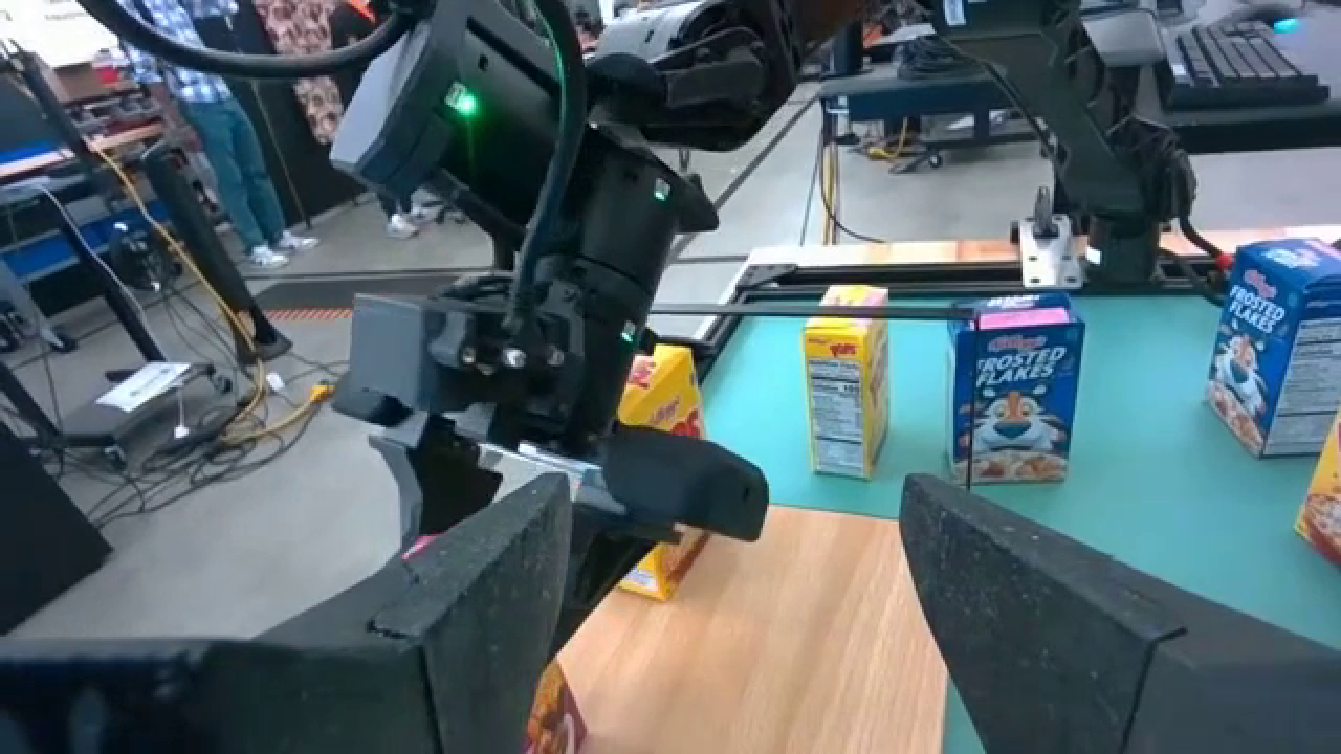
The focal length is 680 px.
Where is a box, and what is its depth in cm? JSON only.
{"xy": [1272, 386], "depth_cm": 41.3}
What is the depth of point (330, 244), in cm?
472.4
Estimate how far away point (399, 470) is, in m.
0.269
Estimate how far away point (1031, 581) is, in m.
0.073
